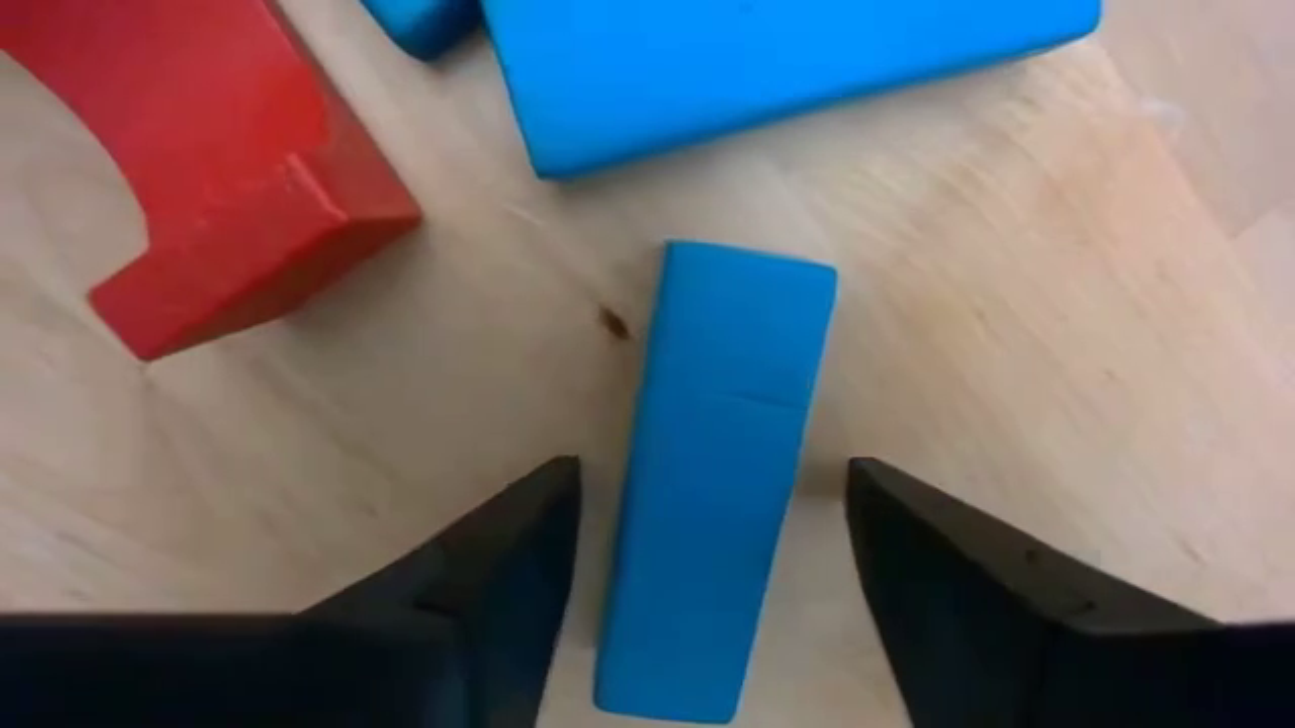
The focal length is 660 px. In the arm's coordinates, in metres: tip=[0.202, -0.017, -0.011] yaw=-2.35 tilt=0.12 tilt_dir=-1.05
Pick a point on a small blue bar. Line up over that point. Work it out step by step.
Small blue bar: pixel (721, 476)
Spot straight below the gripper: (714, 478)
Error right in the image: about 0.000 m
Error up in the image: about 0.006 m
Image right, in the arm's axes = (cos(yaw), sin(yaw)) = (cos(-2.35), sin(-2.35)) = (-0.703, -0.711)
Image up, in the arm's axes = (-sin(yaw), cos(yaw)) = (0.711, -0.703)
Move = error right * image right + error up * image up = 0.000 * (-0.703, -0.711) + 0.006 * (0.711, -0.703) = (0.004, -0.004) m
New position = tip + move = (0.202, -0.017) + (0.004, -0.004) = (0.206, -0.021) m
Distance to move = sqrt(0.004^2 + (-0.004)^2) = 0.006 m
Lined up to begin with (within 0.02 m)? 0.006 < 0.02, so yes
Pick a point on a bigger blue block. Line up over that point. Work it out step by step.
Bigger blue block: pixel (780, 61)
Spot straight below the gripper: (714, 478)
Error right in the image: about 0.005 m
Error up in the image: about 0.061 m
Image right, in the arm's axes = (cos(yaw), sin(yaw)) = (cos(-2.35), sin(-2.35)) = (-0.703, -0.711)
Image up, in the arm's axes = (-sin(yaw), cos(yaw)) = (0.711, -0.703)
Move = error right * image right + error up * image up = 0.005 * (-0.703, -0.711) + 0.061 * (0.711, -0.703) = (0.040, -0.046) m
New position = tip + move = (0.202, -0.017) + (0.040, -0.046) = (0.242, -0.063) m
Distance to move = sqrt(0.040^2 + (-0.046)^2) = 0.061 m
Lined up to begin with (within 0.02 m)? 0.061 >= 0.02, so no
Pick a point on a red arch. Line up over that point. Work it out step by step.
Red arch: pixel (213, 172)
Spot straight below the gripper: (714, 478)
Error right in the image: about -0.064 m
Error up in the image: about 0.048 m
Image right, in the arm's axes = (cos(yaw), sin(yaw)) = (cos(-2.35), sin(-2.35)) = (-0.703, -0.711)
Image up, in the arm's axes = (-sin(yaw), cos(yaw)) = (0.711, -0.703)
Move = error right * image right + error up * image up = -0.064 * (-0.703, -0.711) + 0.048 * (0.711, -0.703) = (0.079, 0.012) m
New position = tip + move = (0.202, -0.017) + (0.079, 0.012) = (0.281, -0.005) m
Distance to move = sqrt(0.079^2 + 0.012^2) = 0.080 m
Lined up to begin with (within 0.02 m)? 0.080 >= 0.02, so no
